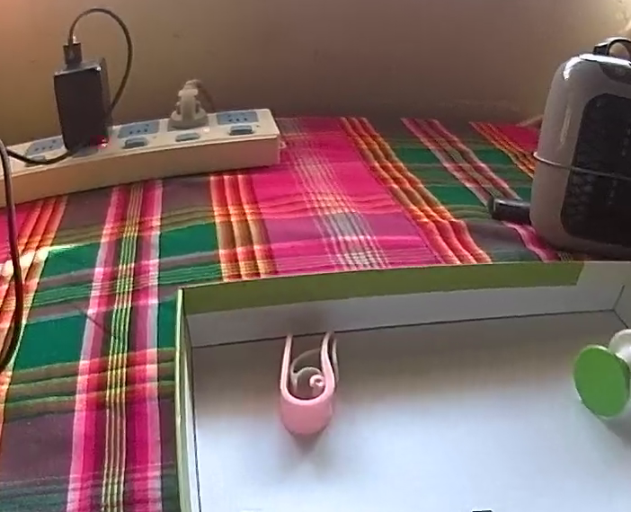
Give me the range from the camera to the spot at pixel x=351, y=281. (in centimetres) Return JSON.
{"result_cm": 24.8}
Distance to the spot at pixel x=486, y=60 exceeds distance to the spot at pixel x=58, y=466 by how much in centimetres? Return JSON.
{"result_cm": 37.7}
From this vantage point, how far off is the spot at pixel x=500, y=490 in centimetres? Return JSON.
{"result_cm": 18.8}
